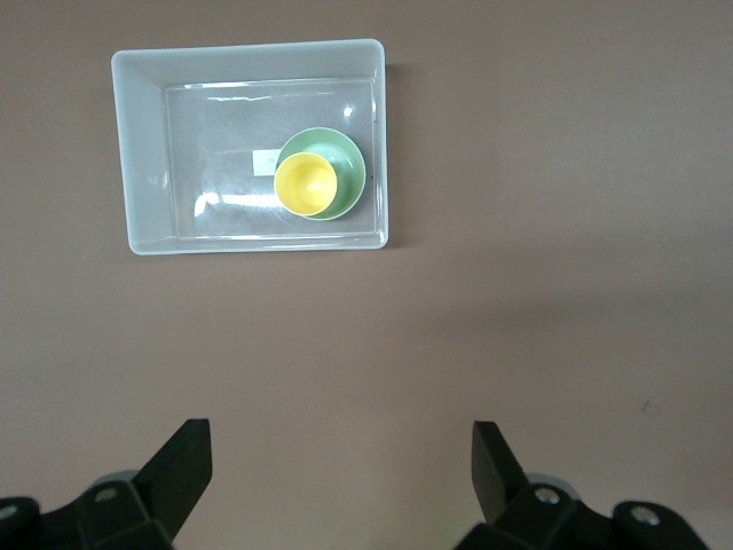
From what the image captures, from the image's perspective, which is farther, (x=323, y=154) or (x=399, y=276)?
(x=399, y=276)

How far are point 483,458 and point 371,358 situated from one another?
52.6 centimetres

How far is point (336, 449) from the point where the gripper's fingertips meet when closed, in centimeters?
55.2

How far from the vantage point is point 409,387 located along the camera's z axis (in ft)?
2.171

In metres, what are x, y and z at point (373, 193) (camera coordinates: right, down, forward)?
(0.005, -0.122, 0.626)

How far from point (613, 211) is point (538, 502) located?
619mm

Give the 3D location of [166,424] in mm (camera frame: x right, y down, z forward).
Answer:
(-313, 223, 679)

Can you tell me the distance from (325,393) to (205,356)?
18.8cm

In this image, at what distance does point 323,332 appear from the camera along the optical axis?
653 millimetres

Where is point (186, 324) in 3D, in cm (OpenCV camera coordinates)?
(-27.3, 6.7, 65.7)

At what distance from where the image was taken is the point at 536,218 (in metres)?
0.624

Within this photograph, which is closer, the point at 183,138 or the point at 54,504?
the point at 183,138

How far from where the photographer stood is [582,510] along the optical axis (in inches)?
4.10

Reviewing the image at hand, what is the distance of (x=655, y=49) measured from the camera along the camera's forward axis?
591 millimetres

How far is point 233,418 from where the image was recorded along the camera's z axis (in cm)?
67.5

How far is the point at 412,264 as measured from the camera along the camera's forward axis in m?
0.637

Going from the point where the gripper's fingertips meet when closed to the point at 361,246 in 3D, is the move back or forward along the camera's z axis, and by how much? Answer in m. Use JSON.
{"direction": "forward", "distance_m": 0.379}

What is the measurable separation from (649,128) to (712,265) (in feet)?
0.705

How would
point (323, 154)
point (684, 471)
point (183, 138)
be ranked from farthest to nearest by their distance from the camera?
point (684, 471), point (183, 138), point (323, 154)

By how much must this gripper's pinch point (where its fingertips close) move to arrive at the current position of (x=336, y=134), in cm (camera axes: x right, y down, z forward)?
(-3.4, -25.0, 40.9)

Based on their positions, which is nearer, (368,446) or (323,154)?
(323,154)

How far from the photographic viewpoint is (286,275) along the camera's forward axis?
2.112ft

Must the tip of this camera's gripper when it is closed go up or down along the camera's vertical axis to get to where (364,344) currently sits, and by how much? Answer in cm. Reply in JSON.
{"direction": "down", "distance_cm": 3.2}

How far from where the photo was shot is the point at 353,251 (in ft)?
2.091

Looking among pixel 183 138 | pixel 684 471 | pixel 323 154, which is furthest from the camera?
pixel 684 471

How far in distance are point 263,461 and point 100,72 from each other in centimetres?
61.1

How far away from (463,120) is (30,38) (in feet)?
1.990
